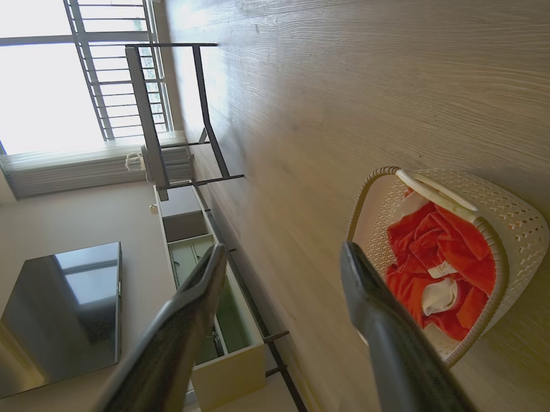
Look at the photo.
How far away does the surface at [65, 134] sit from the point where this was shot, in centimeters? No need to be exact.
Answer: Maybe 318cm.
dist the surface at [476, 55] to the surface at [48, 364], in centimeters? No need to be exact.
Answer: Straight line: 219cm.
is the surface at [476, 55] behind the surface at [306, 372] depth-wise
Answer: No.
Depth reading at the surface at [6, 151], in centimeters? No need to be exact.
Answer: That's 301cm.
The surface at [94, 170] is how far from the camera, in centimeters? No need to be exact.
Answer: It's roughly 328cm from the lens.
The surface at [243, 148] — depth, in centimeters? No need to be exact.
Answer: The surface at [243, 148] sits about 153cm away.
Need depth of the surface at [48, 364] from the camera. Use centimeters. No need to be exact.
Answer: Estimated at 152cm.
